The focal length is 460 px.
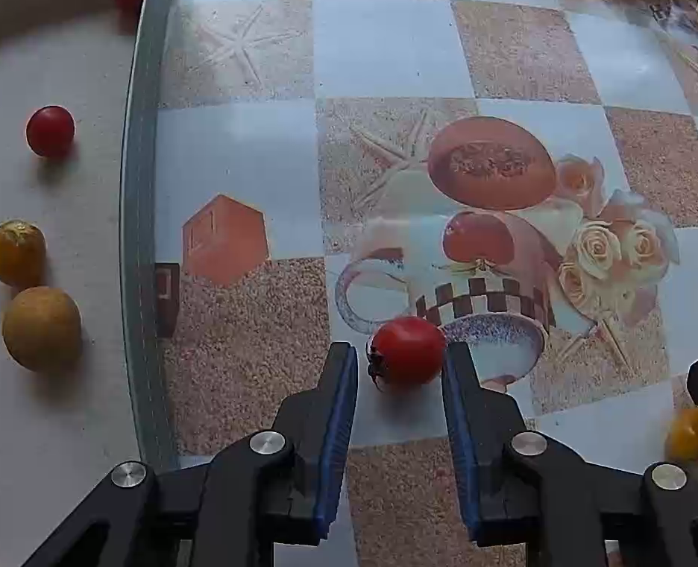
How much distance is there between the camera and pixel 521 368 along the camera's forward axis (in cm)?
14.9

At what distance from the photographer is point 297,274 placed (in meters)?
0.152

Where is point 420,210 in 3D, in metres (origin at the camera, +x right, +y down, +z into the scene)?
(0.025, -0.026, 0.160)

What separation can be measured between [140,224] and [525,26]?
0.193 m

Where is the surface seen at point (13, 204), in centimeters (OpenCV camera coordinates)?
(-13.6, -2.7, 14.7)

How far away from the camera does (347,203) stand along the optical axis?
16.0 centimetres

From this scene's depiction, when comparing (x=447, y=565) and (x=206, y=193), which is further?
(x=206, y=193)

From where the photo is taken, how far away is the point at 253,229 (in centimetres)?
15.5

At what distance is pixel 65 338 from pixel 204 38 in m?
0.135

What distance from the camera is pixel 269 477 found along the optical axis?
7.8cm

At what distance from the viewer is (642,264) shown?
161mm

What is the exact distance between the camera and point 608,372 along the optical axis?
0.150m

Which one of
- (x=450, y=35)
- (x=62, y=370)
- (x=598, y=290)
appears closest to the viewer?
(x=62, y=370)

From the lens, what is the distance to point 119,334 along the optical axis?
14.1cm

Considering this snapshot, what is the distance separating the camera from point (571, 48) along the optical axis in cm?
18.6

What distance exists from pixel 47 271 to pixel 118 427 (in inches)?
2.41

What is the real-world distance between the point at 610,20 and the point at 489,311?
188 mm

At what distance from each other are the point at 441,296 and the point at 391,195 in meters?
0.040

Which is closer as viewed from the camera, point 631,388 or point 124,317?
point 124,317

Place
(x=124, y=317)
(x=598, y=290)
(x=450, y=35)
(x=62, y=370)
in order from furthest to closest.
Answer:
(x=450, y=35) > (x=598, y=290) > (x=62, y=370) > (x=124, y=317)

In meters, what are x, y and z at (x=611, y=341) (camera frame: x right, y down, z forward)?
(0.098, 0.024, 0.153)

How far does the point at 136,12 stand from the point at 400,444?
8.34 inches
